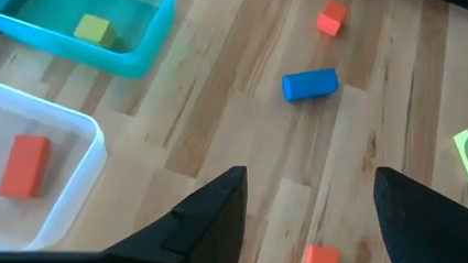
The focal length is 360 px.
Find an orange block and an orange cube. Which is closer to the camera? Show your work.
Orange block: pixel (24, 164), depth ~ 34.3 cm
Orange cube: pixel (332, 18), depth ~ 46.0 cm
Comparison: 34.3 < 46.0
Closer to the camera: orange block
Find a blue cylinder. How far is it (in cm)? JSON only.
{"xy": [308, 85], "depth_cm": 42.0}
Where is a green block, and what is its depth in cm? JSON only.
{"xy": [93, 29], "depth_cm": 39.4}
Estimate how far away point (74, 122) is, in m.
0.363
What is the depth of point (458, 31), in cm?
52.4
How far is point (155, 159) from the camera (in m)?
0.383
